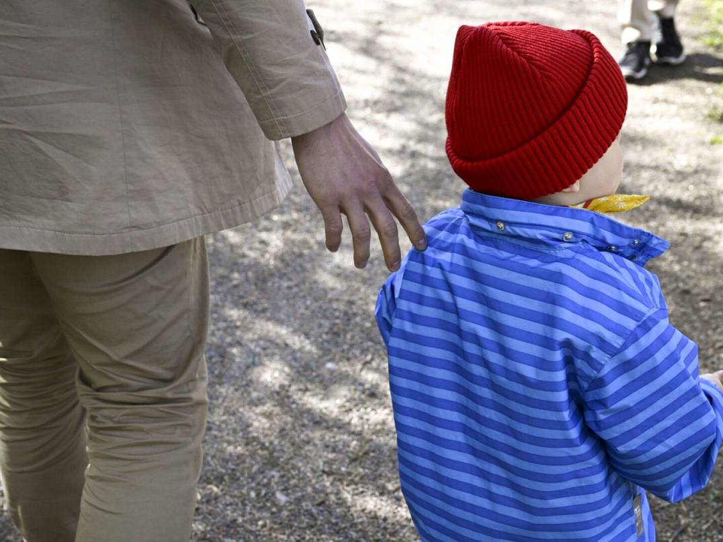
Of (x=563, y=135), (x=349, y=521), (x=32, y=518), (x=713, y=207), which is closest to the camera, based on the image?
(x=563, y=135)

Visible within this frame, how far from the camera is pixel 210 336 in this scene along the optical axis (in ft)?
11.0

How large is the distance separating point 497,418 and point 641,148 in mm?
3138

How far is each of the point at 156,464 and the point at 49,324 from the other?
390 mm

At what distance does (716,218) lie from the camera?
3783 mm

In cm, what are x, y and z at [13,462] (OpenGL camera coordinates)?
(-75, -41, -206)

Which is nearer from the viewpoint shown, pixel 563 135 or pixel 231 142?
pixel 563 135

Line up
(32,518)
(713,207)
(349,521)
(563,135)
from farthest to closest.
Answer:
(713,207) → (349,521) → (32,518) → (563,135)

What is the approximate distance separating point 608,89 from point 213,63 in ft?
2.29

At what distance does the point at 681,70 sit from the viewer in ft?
16.6

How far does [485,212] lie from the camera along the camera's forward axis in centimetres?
150

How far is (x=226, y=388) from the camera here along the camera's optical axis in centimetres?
309

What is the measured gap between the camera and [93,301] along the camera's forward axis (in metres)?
1.67

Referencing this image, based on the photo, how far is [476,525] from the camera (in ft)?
5.27

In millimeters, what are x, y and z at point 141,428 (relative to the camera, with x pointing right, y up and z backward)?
(-406, -292, -1749)

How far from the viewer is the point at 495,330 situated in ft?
4.89

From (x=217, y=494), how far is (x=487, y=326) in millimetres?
1434

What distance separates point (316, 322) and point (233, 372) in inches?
14.8

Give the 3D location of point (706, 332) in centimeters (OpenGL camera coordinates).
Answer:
(118, -21, -316)

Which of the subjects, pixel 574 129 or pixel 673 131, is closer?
pixel 574 129

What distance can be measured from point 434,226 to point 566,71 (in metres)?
0.38

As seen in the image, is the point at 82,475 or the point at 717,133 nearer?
the point at 82,475

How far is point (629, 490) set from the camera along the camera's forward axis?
1.63 metres
